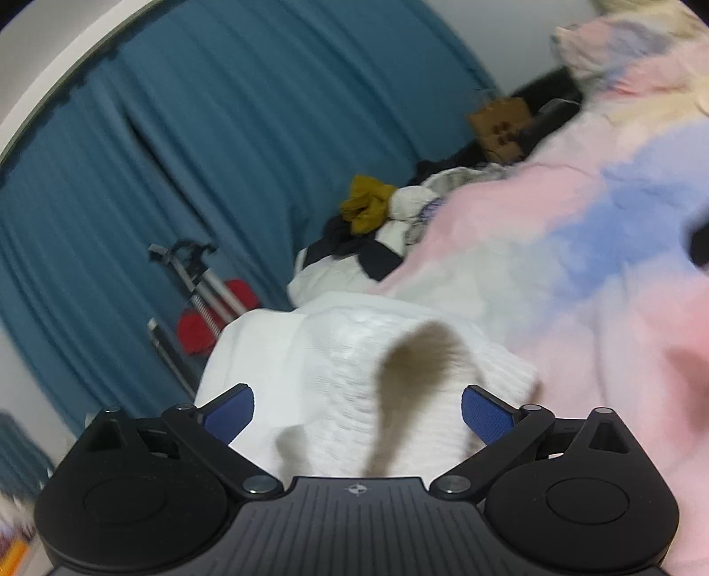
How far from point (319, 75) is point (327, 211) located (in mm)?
732

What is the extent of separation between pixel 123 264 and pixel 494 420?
1717 millimetres

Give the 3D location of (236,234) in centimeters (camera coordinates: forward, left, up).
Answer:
(142.3, 57.3, 35.5)

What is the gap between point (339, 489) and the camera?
0.197 feet

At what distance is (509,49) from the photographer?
124.9cm

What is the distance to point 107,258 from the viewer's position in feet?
4.17

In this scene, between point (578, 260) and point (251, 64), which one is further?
point (251, 64)

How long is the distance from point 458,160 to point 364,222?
723 millimetres

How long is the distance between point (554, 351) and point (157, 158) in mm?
1739

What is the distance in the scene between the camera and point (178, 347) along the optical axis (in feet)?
4.51

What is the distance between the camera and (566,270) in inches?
9.99

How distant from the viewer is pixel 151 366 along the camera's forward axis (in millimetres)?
1415

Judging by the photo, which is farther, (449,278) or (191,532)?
(449,278)

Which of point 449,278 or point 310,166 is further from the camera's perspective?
point 310,166

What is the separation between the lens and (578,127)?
1.491 feet

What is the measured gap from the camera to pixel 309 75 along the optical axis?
1.33 m

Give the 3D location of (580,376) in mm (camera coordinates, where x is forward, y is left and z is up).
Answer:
(174, -138, -41)
